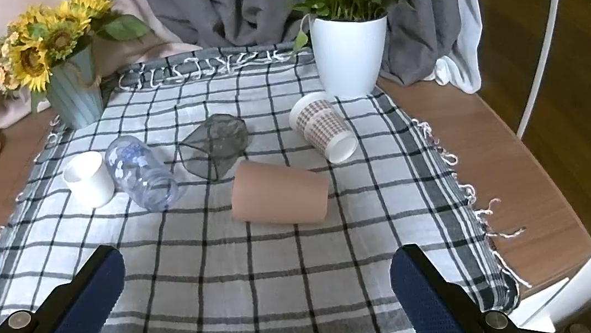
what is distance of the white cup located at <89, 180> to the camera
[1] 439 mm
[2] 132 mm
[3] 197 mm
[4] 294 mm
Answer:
1
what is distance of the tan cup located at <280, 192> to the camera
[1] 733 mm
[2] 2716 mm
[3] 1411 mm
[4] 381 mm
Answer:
4
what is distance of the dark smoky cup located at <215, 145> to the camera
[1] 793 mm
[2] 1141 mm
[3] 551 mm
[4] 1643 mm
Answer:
3
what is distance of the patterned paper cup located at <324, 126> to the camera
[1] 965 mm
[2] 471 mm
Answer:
2
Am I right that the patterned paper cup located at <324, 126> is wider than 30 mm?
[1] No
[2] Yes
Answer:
2
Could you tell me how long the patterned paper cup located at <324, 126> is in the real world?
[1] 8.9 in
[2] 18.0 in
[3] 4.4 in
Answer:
3
